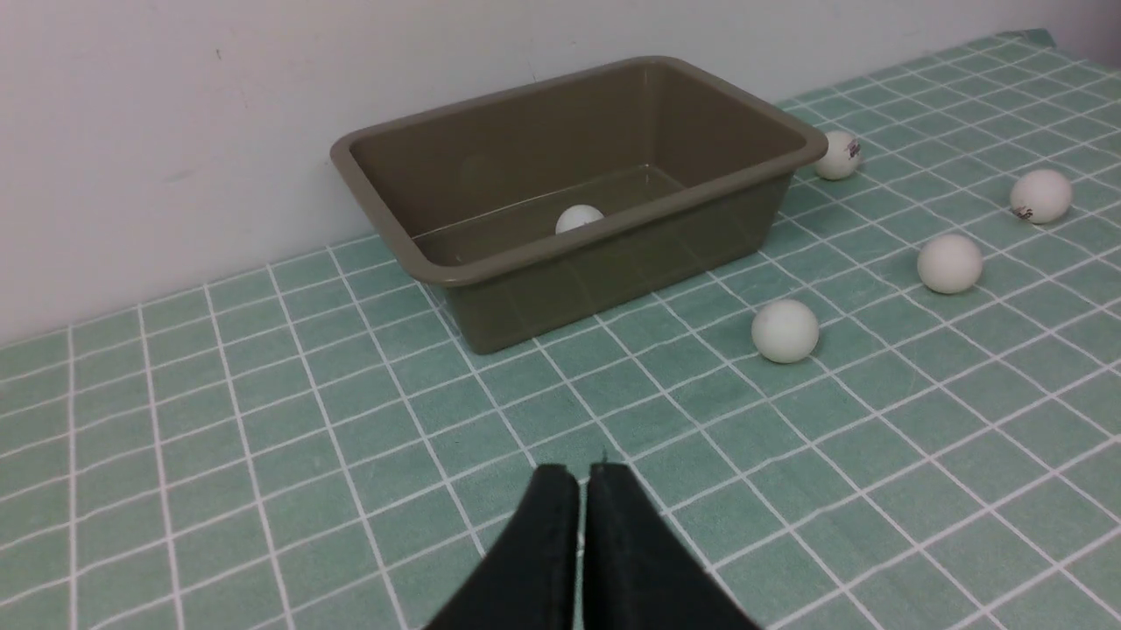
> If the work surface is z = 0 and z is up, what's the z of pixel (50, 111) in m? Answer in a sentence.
Relative to the work surface, the height of pixel (50, 111) is 0.154 metres.
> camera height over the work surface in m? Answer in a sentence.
The camera is 0.347 metres above the work surface.
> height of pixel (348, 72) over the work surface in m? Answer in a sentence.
Pixel (348, 72) is 0.133 metres above the work surface.
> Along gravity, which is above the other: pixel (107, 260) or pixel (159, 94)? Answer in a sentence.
Of pixel (107, 260) and pixel (159, 94), pixel (159, 94) is higher.
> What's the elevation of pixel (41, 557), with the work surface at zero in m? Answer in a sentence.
Relative to the work surface, the height of pixel (41, 557) is 0.000 metres.
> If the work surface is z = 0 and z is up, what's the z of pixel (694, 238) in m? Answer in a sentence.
Relative to the work surface, the height of pixel (694, 238) is 0.045 metres.
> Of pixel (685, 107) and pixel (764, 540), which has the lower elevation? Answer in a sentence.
Of pixel (685, 107) and pixel (764, 540), pixel (764, 540) is lower.
